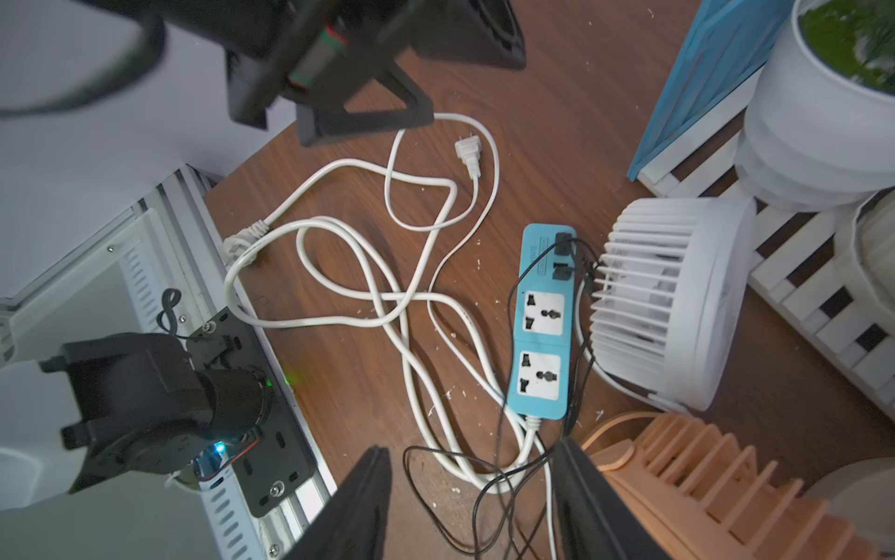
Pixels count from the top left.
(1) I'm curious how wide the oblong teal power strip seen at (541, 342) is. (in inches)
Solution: 1.9 inches.
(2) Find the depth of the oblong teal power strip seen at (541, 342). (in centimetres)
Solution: 26.4 centimetres.
